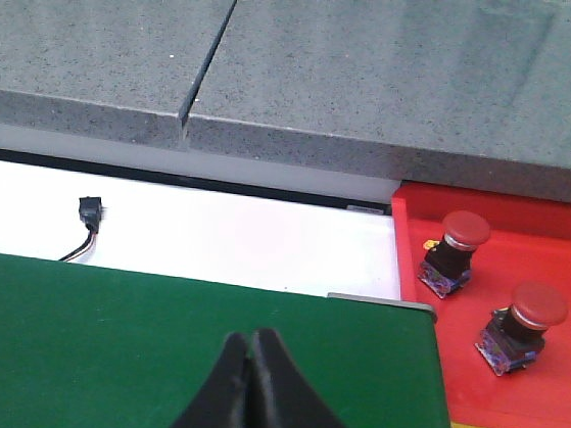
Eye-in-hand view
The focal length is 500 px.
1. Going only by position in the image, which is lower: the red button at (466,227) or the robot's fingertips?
The robot's fingertips are lower in the image.
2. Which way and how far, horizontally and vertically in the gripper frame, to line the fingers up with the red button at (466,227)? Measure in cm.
It's 17.2 cm right and 6.9 cm down in the gripper's frame.
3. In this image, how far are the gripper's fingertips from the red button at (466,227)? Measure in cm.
My estimate: 34.5 cm.
